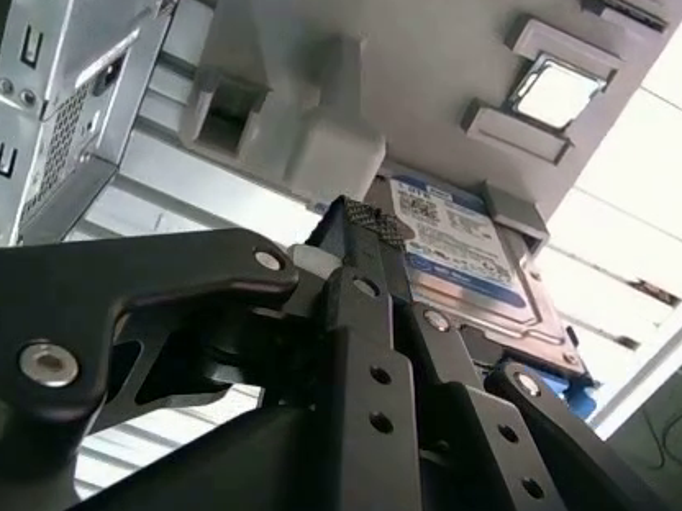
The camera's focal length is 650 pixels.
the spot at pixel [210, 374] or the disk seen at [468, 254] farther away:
The disk seen at [468, 254]
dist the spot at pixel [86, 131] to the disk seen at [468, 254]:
19.9 cm
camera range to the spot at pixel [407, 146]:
36.5 cm
